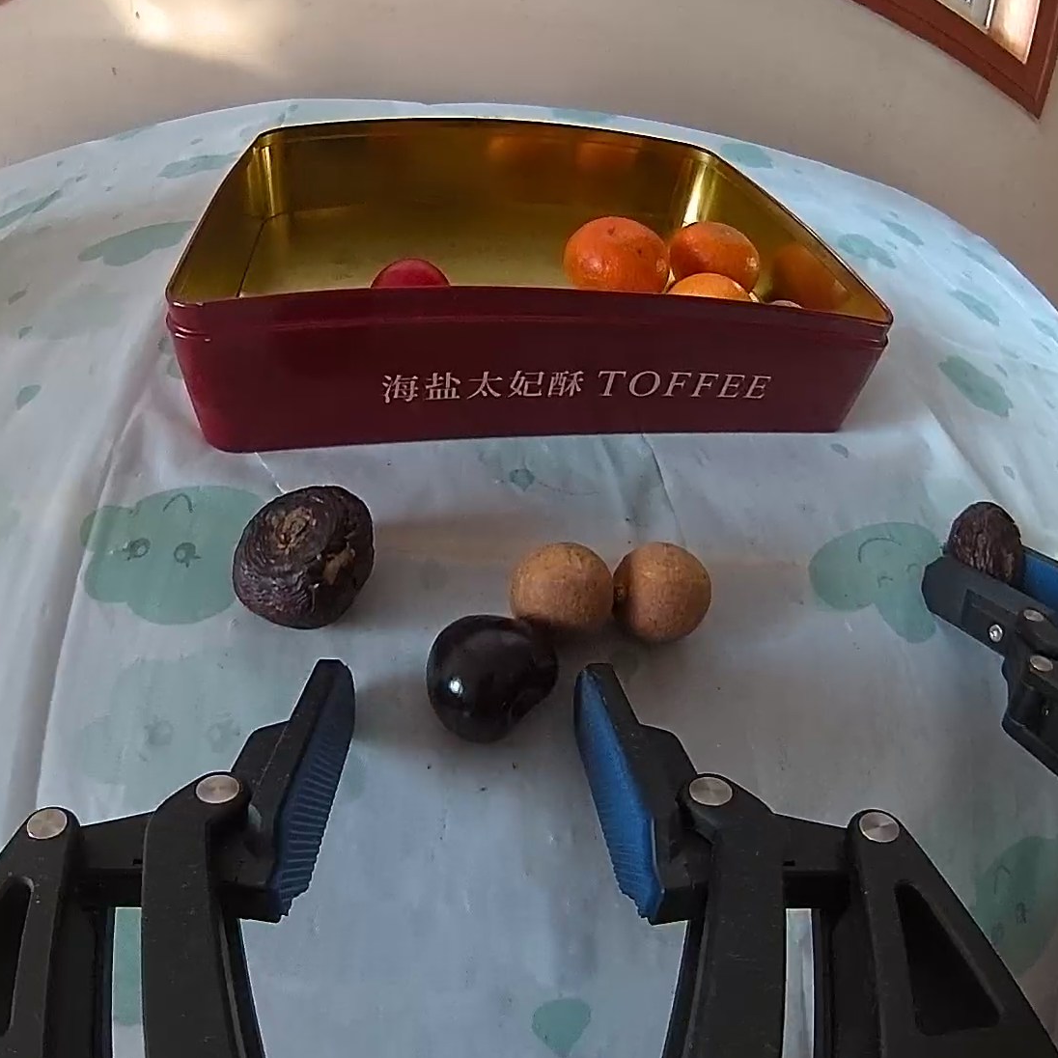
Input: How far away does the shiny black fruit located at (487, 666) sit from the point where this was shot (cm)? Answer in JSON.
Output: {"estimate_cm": 11}
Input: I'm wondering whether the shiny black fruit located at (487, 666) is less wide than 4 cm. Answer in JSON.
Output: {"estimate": true}
